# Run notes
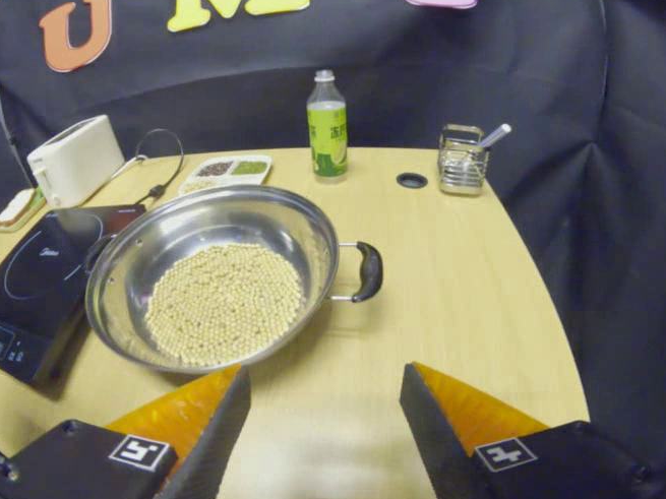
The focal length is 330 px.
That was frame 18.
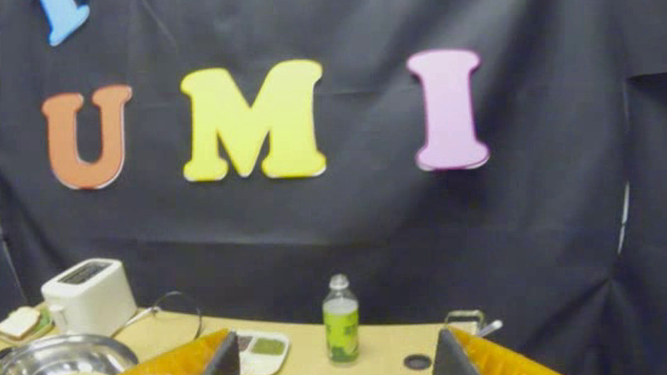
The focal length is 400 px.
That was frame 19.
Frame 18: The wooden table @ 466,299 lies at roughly 346 mm from the camera.
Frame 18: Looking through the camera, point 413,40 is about 575 mm away.
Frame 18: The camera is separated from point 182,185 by 551 mm.
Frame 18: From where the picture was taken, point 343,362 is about 297 mm away.
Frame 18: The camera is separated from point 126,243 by 349 mm.
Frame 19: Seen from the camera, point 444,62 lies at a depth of 834 mm.
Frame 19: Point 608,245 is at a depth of 813 mm.
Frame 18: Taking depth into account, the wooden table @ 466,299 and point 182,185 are 521 mm apart.
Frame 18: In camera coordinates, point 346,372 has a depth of 288 mm.
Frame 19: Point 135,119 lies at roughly 904 mm from the camera.
